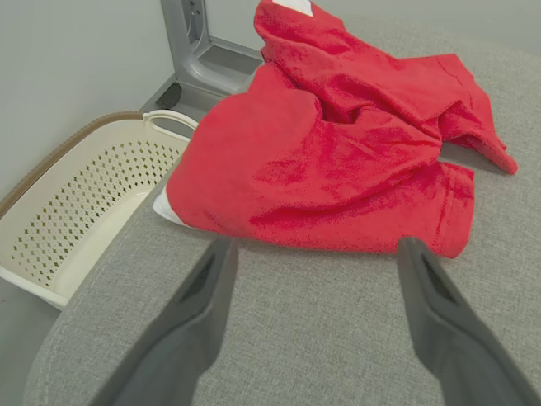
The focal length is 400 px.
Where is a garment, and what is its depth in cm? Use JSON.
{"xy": [312, 171], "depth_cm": 25.0}
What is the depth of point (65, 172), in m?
0.569
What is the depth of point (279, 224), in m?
0.234
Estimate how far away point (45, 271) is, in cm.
53.4
